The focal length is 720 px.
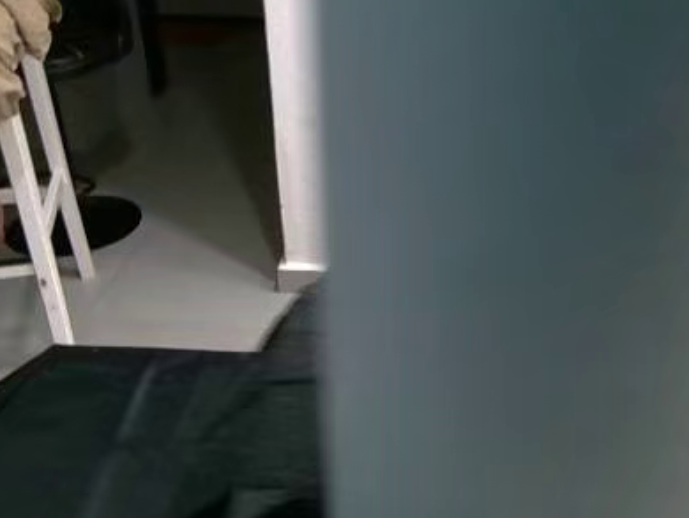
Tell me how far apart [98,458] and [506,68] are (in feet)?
1.304

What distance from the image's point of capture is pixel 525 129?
4.5 cm

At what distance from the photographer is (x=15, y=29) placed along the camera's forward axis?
1.179m

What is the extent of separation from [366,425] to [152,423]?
383 mm

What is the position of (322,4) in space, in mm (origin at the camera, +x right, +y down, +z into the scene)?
(-1, -17, 48)

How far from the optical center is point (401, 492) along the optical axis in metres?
0.060

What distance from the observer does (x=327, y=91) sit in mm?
51

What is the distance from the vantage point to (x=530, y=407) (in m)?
0.053

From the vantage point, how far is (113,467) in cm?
39.3

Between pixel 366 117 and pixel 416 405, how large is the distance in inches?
0.89

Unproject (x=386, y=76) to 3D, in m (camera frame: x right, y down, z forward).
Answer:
(0.003, -0.012, 0.045)

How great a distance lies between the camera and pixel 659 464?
0.175 feet

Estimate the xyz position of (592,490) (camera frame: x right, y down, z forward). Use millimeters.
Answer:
(19, 18, 55)

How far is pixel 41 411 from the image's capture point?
442 millimetres

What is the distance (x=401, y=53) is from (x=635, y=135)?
0.016 metres

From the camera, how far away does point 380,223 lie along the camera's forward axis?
48 mm

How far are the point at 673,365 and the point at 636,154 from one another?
1.6 centimetres
